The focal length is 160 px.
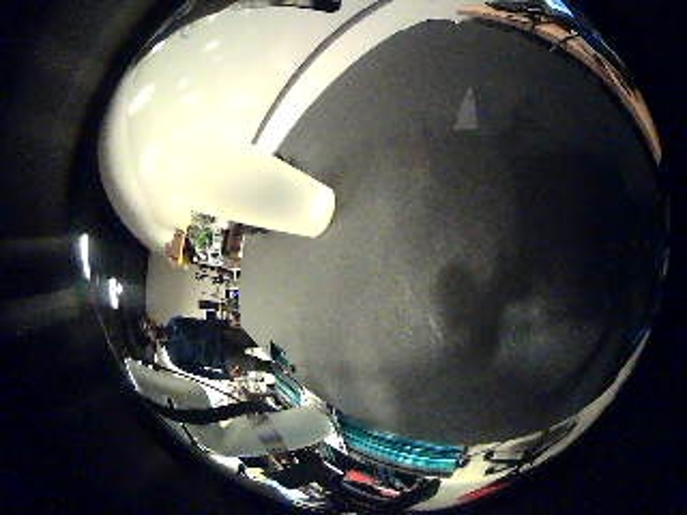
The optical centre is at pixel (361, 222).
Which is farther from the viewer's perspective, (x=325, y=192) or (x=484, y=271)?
(x=325, y=192)

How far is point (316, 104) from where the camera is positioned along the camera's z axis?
548mm

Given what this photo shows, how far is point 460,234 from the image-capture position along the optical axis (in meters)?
0.104

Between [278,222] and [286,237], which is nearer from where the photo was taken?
[278,222]

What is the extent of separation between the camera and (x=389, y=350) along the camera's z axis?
0.104m

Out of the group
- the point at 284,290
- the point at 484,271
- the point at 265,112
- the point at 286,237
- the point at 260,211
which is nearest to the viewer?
the point at 484,271

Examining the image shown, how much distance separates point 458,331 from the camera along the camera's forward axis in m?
0.083

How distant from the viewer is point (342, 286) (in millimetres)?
157

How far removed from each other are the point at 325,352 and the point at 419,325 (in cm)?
12.5

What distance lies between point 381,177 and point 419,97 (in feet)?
0.389

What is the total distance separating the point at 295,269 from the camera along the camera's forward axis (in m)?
0.231

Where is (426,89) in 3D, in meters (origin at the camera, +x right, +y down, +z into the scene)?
(0.061, -0.163, 0.173)

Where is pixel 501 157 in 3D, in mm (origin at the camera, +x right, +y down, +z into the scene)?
(89, -42, 98)

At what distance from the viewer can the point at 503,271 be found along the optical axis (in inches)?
3.11

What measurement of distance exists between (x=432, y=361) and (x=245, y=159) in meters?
0.219

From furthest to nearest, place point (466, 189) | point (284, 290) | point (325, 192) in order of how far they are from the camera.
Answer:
point (284, 290) → point (325, 192) → point (466, 189)

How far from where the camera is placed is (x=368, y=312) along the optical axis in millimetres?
128

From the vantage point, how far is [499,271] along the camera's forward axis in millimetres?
81

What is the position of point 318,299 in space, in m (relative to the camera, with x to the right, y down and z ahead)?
(-0.071, 0.100, 0.174)

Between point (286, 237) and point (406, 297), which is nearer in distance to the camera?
point (406, 297)

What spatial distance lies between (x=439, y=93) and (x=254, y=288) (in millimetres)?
601

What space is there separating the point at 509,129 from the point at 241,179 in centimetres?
22.8

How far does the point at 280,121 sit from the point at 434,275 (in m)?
0.943
